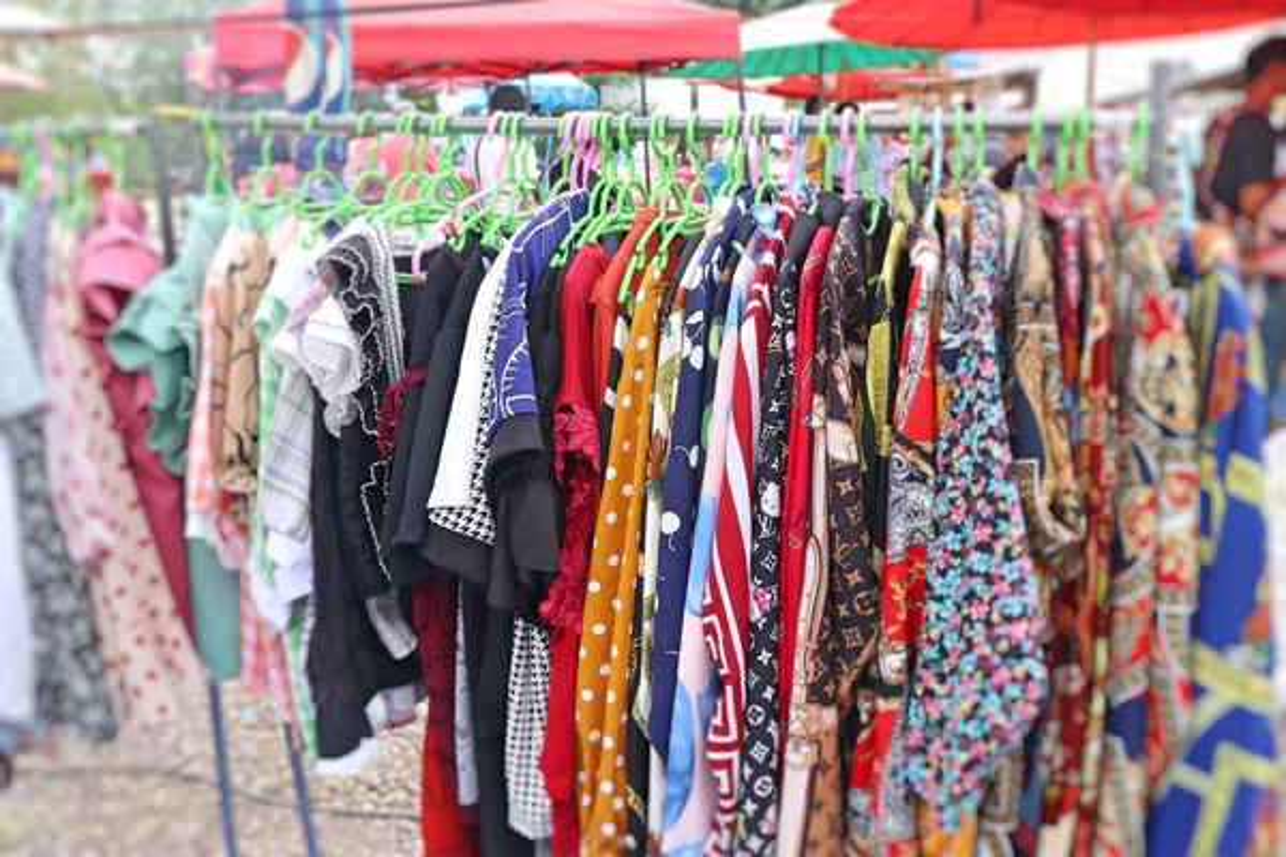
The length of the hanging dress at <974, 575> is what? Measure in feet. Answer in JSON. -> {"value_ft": 2.6}
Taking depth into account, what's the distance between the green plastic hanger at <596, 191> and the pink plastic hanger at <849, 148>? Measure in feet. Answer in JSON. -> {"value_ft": 1.3}
